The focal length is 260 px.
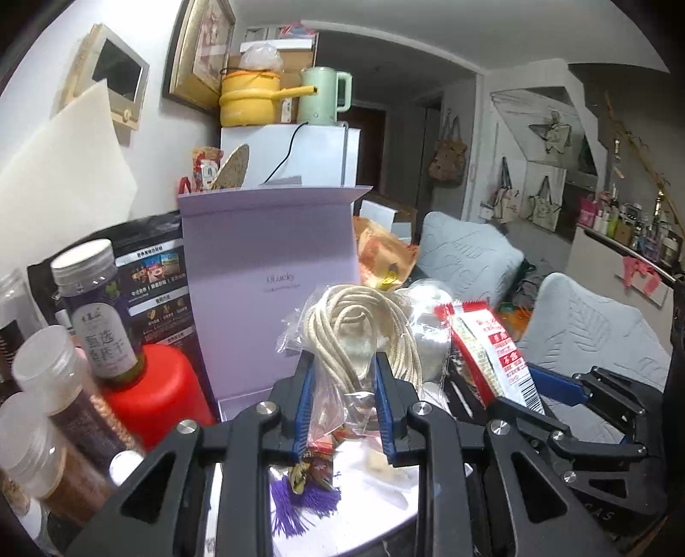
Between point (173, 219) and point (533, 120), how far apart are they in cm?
262.4

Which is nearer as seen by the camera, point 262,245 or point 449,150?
point 262,245

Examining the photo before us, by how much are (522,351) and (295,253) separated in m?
0.500

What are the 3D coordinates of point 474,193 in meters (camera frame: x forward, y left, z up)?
(1.693, -0.998, 0.719)

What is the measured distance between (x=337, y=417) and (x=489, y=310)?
130 millimetres

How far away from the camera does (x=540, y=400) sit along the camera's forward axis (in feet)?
0.416

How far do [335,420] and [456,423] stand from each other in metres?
0.070

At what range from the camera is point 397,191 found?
10.988ft

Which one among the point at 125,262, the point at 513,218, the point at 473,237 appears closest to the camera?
the point at 125,262

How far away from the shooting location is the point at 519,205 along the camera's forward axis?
1810mm

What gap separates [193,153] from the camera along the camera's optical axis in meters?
0.549

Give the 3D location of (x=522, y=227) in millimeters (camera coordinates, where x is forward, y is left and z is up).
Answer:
(1912, -1628, 565)

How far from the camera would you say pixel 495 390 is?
127mm

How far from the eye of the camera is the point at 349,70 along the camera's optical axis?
183.3cm

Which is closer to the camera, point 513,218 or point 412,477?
point 412,477

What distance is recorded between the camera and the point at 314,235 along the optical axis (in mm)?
328

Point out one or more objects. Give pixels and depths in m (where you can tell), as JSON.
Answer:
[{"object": "purple tassel", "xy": [306, 492]}, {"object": "red container", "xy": [150, 393], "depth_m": 0.166}, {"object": "open lilac gift box", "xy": [266, 274], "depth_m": 0.302}, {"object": "packet", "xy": [492, 355], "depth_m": 0.142}]

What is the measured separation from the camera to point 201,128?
71.2cm
